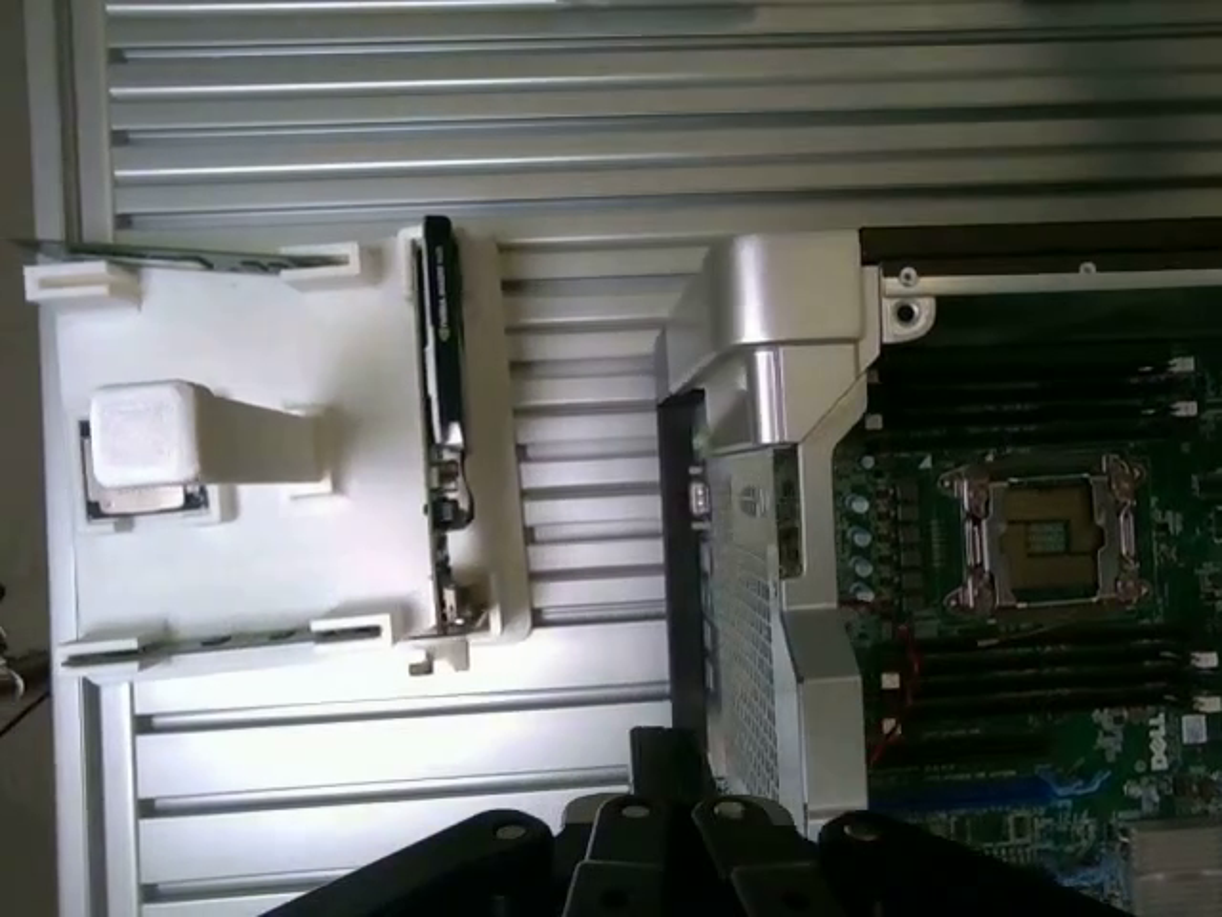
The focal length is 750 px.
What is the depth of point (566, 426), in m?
0.364
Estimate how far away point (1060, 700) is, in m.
0.355
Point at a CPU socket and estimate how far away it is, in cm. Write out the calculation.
Pixel: (1051, 526)
Opposite edges: (966, 541), (1135, 533)
Apparent size = √((1135 - 966)² + (541 - 533)²) = 169 px
Actual size ≈ 8.4 cm
Distance = focal length · actual size / apparent size = 750 · 8.4 / 169 = 37.3 cm
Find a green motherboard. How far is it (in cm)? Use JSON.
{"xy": [1028, 495], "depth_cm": 35.6}
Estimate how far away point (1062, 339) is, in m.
0.354
